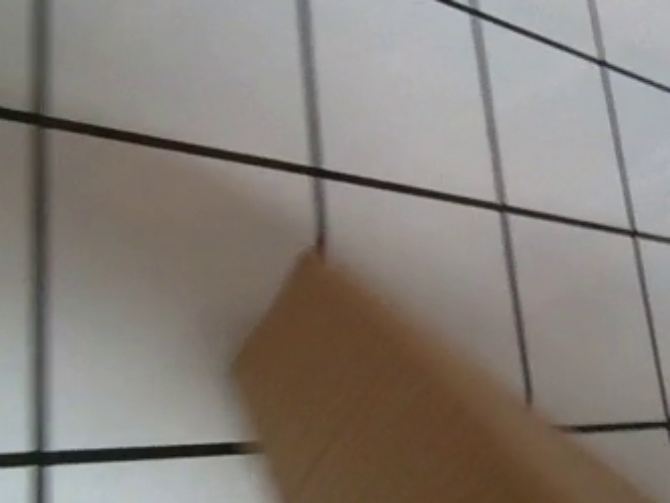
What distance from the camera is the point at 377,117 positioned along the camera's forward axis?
32.8 centimetres

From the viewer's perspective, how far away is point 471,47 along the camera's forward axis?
1.236 ft

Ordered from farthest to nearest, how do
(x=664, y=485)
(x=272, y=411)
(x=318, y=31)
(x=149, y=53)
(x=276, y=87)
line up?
(x=664, y=485), (x=318, y=31), (x=276, y=87), (x=149, y=53), (x=272, y=411)

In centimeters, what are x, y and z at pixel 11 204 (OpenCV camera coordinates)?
(-9.2, -1.3, 23.3)

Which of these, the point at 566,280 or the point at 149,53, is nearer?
the point at 149,53

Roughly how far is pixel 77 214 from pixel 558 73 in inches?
10.65

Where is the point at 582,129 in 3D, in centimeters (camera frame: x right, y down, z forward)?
(12.9, -6.3, 41.2)

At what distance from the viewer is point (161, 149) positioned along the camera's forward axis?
0.267 metres

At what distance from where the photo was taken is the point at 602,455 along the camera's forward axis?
34.8 cm

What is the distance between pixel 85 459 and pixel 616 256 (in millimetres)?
280

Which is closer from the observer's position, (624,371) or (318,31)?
(318,31)

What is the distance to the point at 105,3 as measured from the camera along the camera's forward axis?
10.66 inches

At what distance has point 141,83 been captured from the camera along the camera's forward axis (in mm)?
270

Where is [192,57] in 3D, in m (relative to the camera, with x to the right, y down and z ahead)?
(-0.049, -0.067, 0.284)

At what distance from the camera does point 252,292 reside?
0.886 ft

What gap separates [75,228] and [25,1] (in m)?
0.074

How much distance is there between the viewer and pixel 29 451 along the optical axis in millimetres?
215

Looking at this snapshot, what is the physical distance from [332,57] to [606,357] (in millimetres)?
187

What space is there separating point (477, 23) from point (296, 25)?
110 mm

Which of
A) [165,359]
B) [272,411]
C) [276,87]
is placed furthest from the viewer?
[276,87]

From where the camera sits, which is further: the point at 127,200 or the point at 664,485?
the point at 664,485

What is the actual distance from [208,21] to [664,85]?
0.308 meters

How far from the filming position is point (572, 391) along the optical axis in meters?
0.348
